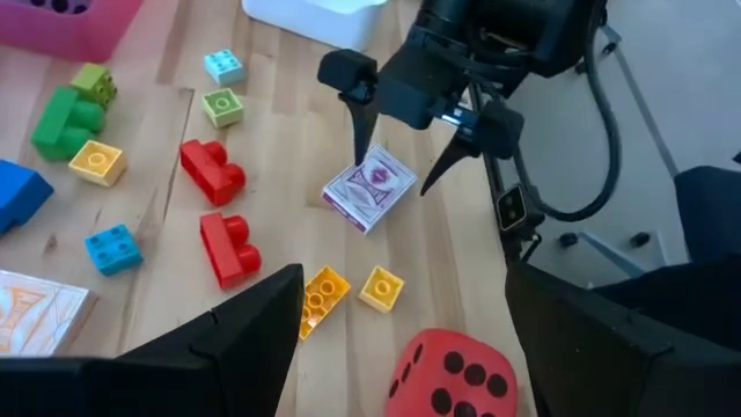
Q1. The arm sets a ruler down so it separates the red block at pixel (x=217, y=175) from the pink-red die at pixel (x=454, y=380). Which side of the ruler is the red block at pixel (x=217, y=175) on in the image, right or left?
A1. left

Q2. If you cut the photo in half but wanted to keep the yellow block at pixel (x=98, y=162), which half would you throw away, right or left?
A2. right

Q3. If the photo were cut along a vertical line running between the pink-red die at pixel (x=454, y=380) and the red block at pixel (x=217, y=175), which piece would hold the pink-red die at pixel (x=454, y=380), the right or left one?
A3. right

